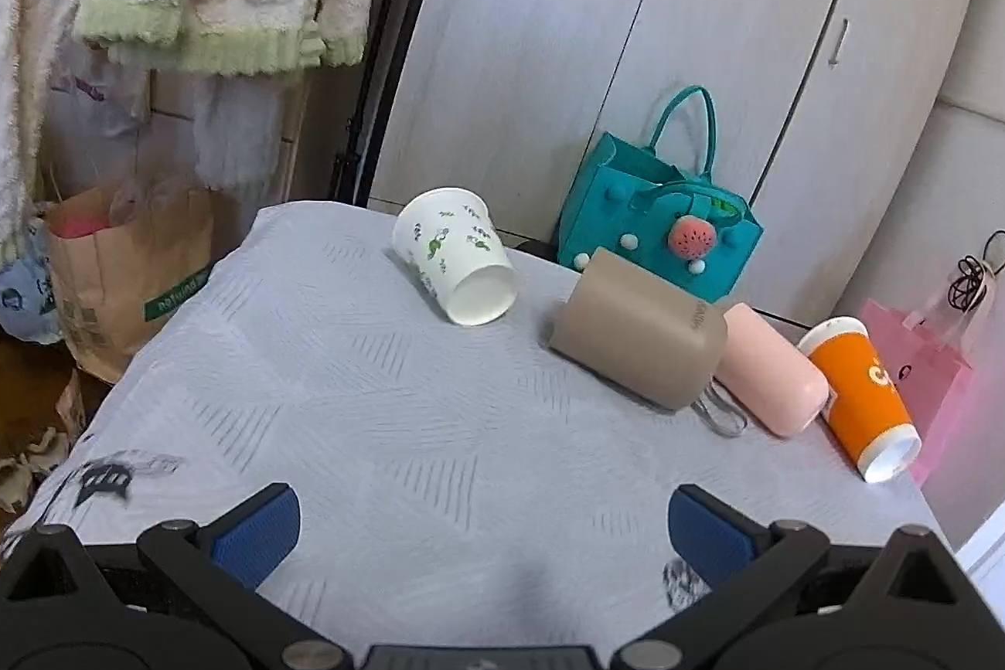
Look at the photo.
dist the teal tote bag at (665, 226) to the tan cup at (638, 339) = 21 inches
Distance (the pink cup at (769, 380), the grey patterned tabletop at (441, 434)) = 10 inches
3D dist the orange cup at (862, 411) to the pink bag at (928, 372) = 24 inches
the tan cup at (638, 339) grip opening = 3 inches
